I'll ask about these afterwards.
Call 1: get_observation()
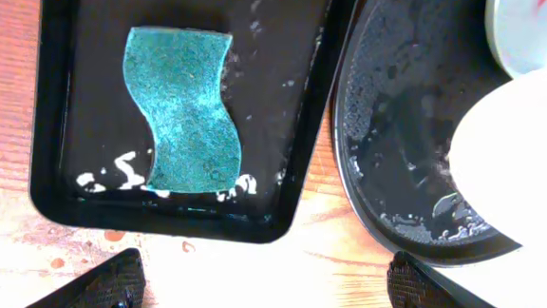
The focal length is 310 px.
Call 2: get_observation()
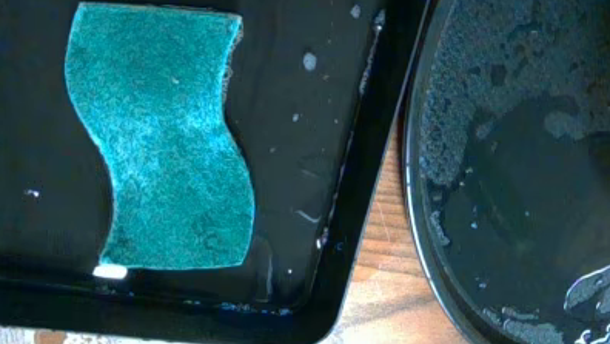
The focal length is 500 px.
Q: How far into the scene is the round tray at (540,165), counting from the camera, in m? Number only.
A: 0.31
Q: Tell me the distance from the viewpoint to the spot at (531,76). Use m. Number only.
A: 0.29
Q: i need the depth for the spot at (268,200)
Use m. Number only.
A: 0.26
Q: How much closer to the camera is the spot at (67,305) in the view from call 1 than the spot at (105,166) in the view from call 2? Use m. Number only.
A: 0.18
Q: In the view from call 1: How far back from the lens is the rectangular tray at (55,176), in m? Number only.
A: 0.22
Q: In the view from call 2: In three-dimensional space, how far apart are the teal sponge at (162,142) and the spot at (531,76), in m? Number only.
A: 0.21
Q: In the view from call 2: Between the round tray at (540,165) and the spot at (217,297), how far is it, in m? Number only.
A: 0.21
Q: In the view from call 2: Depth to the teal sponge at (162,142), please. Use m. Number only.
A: 0.24
